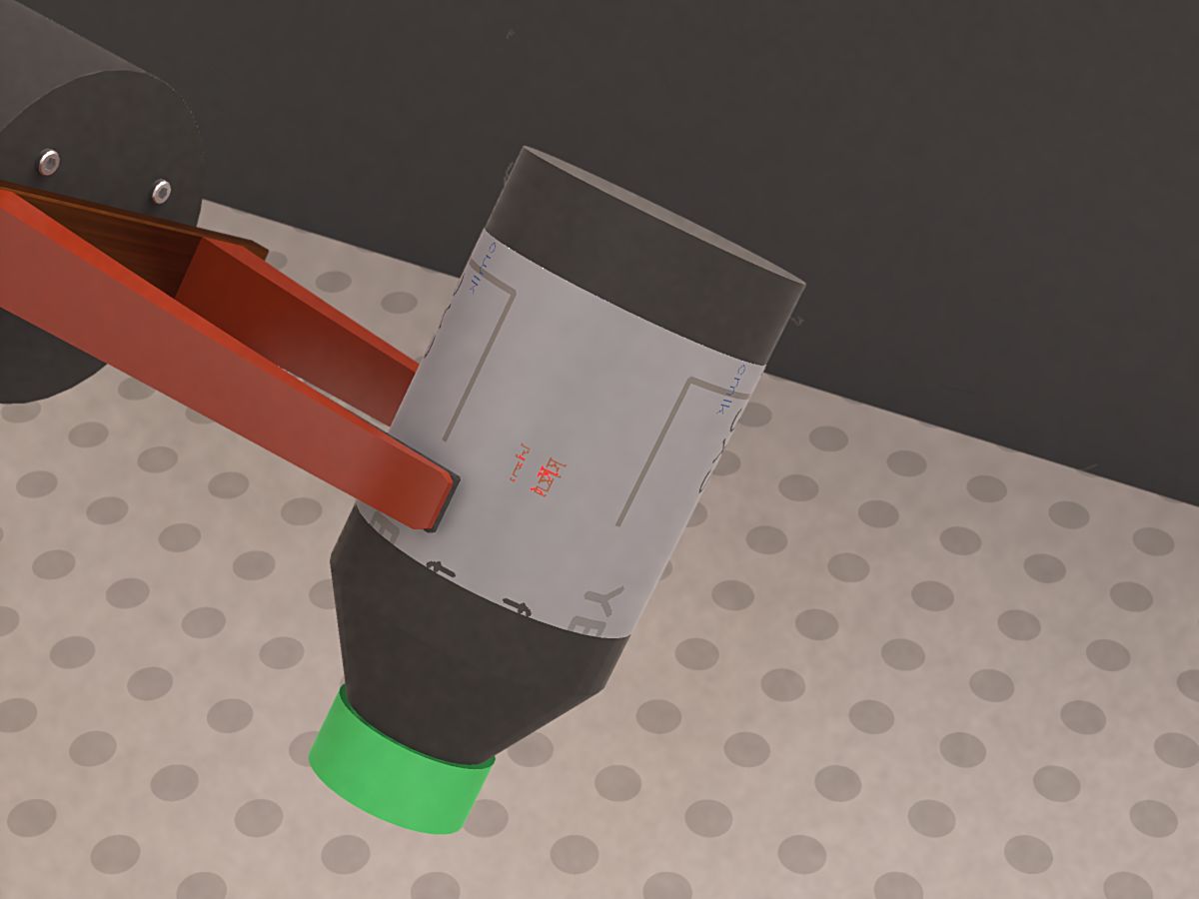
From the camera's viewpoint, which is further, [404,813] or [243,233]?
[243,233]

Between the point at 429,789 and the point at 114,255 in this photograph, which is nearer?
the point at 429,789

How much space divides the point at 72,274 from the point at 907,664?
0.973ft

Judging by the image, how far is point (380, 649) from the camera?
333mm

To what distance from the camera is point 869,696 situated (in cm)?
55.4

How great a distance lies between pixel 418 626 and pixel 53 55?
0.133 meters

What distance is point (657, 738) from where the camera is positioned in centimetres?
54.1

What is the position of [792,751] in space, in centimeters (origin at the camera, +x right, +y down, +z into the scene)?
(5.1, 8.0, 53.9)

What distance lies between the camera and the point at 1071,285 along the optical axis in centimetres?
58.7

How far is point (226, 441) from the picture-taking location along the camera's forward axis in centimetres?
62.8

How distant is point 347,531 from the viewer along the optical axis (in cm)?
34.2

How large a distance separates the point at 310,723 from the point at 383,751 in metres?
0.207

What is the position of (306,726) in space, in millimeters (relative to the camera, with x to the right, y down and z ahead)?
(-78, 74, 542)

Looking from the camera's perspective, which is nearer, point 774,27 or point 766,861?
point 766,861

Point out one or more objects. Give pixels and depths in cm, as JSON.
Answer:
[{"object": "bottle", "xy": [556, 489], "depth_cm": 32.2}]

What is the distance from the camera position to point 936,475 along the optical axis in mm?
623

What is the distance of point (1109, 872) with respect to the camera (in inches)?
20.12
